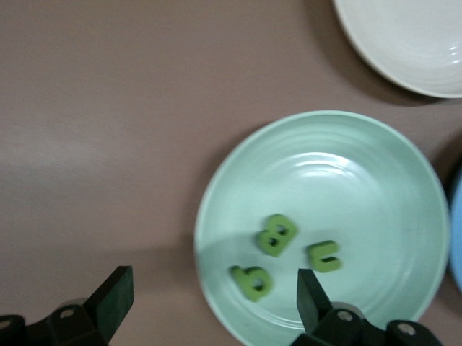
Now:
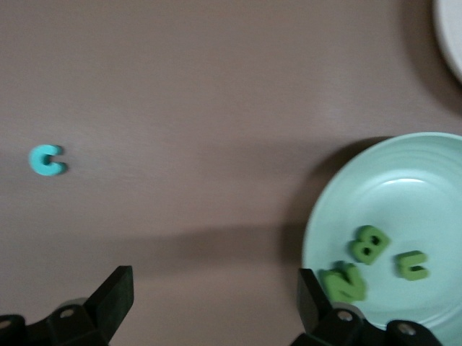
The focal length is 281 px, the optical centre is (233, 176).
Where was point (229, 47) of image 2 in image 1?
[118, 23]
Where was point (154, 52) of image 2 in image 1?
[31, 27]
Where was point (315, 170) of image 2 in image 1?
[216, 155]
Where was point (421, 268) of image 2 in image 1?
[334, 259]
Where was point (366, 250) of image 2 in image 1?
[272, 241]
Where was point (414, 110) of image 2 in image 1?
[321, 91]
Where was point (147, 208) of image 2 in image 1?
[29, 200]
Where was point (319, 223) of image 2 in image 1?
[216, 212]
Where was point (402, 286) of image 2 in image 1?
hidden
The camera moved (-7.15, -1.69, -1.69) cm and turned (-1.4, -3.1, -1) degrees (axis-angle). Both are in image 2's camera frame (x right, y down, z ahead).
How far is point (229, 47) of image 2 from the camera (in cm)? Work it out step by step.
Same point in image 1: (118, 23)
Lens distortion: small
With the camera's turn undone = (118, 23) rotated by (1.4, 3.1, 1) degrees = (137, 15)
Shift in x = 137 - 229 = -92 px
Pixels from centre = 137 - 233 = -96 px
Depth = (focal length * move right - pixels from centre * move ahead) / shift = (281 * (-7.15) - (-96) * (-1.69)) / (-92) = (-2009.15 - 162.24) / (-92) = -2171.39 / (-92) = 23.6 cm
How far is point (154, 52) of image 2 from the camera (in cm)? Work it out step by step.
Same point in image 1: (31, 27)
Lens distortion: small
With the camera's turn undone = (31, 27) rotated by (1.4, 3.1, 1) degrees = (53, 20)
Shift in x = 53 - 154 = -101 px
Pixels from centre = 53 - 233 = -180 px
Depth = (focal length * move right - pixels from centre * move ahead) / shift = (281 * (-7.15) - (-180) * (-1.69)) / (-101) = (-2009.15 - 304.2) / (-101) = -2313.35 / (-101) = 22.9 cm
